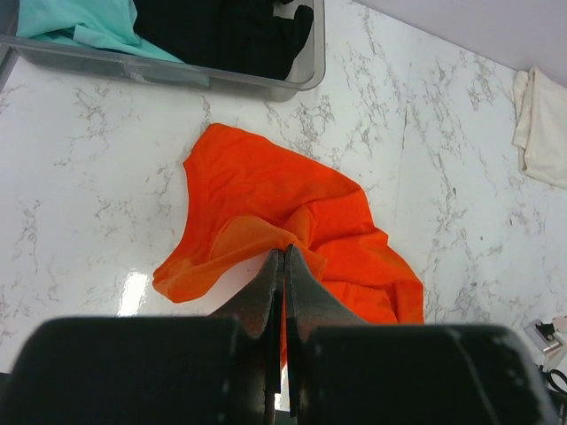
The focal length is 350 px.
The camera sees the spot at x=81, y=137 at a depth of 462 millimetres.
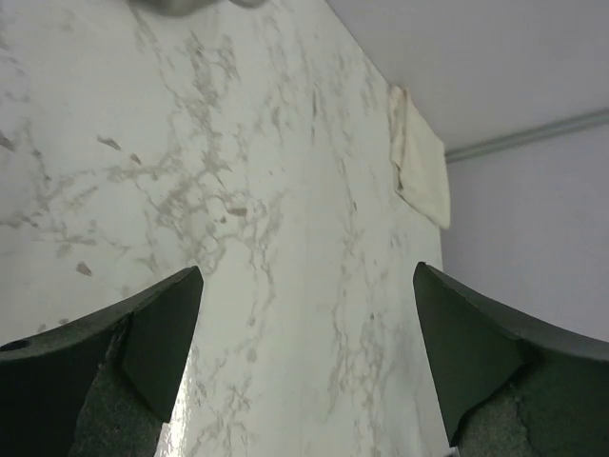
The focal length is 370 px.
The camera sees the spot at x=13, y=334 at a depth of 204 millimetres.
